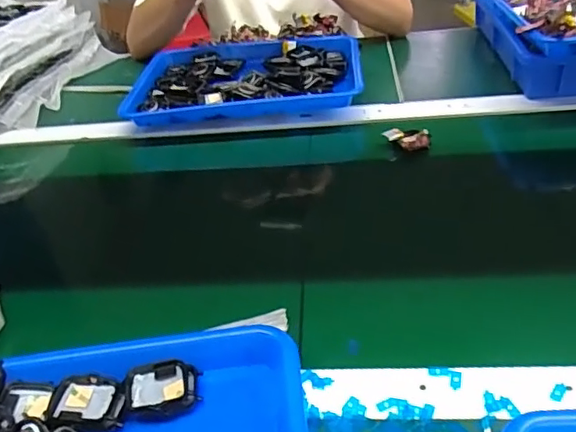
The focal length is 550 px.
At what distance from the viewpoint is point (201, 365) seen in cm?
40.9

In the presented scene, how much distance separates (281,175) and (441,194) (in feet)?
1.120

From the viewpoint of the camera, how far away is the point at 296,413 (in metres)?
0.358

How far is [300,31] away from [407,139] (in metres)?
0.341

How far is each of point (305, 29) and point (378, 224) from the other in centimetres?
41.4

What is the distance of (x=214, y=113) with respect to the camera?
2.378ft

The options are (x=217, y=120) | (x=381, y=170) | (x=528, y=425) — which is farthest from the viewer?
(x=381, y=170)

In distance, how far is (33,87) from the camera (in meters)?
0.838

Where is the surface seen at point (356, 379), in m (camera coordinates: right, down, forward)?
(0.050, 0.119, 0.402)

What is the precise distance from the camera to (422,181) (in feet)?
3.581

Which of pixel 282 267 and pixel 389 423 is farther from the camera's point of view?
pixel 282 267

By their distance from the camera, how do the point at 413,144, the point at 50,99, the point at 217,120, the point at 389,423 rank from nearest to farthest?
the point at 389,423 < the point at 413,144 < the point at 217,120 < the point at 50,99

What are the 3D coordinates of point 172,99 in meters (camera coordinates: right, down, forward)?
(-0.157, -0.159, 0.753)

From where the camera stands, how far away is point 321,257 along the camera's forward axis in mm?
1134

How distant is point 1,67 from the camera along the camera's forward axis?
793 millimetres

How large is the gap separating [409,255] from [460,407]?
0.744m

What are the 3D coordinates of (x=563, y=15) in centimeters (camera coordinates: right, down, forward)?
(32.2, -23.5, 64.5)

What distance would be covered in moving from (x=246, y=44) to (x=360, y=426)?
67.0 cm

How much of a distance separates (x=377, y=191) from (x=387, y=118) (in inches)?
15.06

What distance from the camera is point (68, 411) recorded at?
384mm

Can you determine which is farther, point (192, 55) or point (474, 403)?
point (192, 55)

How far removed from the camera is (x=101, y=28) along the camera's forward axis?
2514 millimetres

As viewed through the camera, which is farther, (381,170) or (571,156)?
(381,170)
